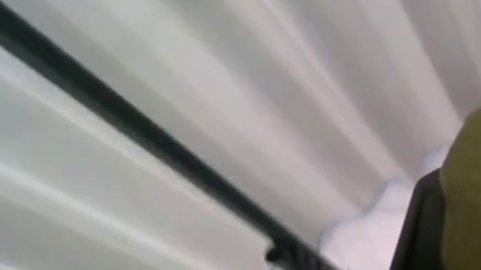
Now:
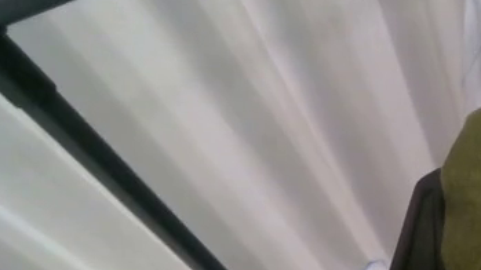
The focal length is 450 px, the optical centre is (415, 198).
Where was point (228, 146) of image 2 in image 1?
[219, 81]
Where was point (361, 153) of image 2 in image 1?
[358, 69]
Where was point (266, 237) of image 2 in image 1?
[279, 171]
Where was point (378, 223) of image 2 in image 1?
[390, 144]
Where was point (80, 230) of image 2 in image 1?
[97, 187]
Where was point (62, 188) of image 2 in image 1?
[68, 146]
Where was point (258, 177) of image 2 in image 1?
[257, 109]
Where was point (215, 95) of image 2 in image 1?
[194, 26]
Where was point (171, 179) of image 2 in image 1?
[171, 124]
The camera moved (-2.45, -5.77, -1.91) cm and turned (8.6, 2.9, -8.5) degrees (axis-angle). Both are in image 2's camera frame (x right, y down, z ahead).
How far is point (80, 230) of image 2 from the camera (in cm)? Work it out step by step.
Match in image 1: (97, 187)
Lens distortion: too large to triangulate
Depth by eye ≈ 98.4 cm
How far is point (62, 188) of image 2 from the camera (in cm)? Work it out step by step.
Match in image 1: (68, 146)
Lens distortion: too large to triangulate
Depth by eye ≈ 91.2 cm
